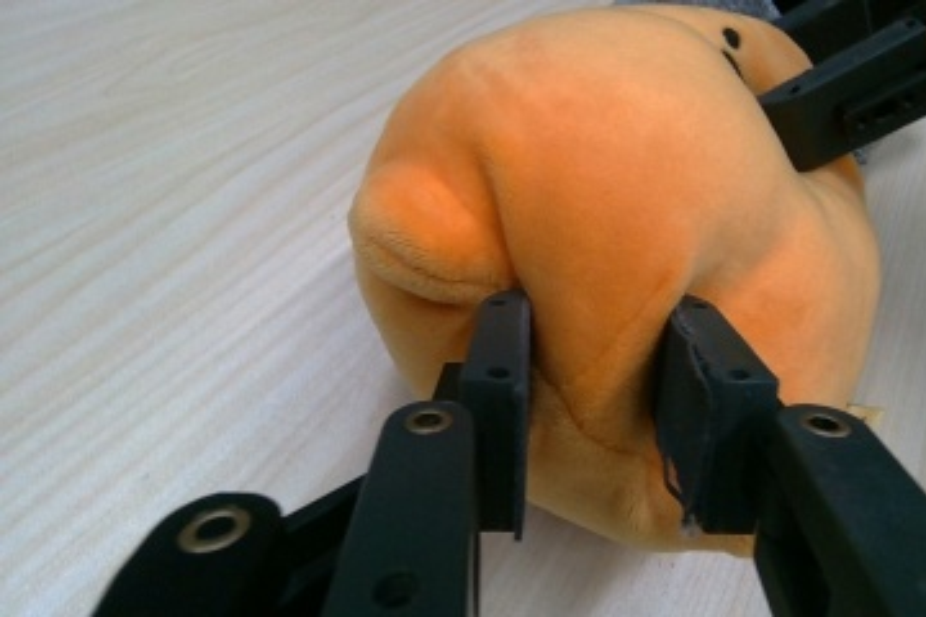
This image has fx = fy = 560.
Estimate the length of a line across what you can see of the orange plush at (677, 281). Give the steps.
Real size ≈ 10.0 cm
Edge pixels: (406, 96), (848, 398)
Apparent size = √((848 − 406)² + (398 − 96)²) = 535 px
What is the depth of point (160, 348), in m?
0.161
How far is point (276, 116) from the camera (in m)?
0.226
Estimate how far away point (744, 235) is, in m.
0.094
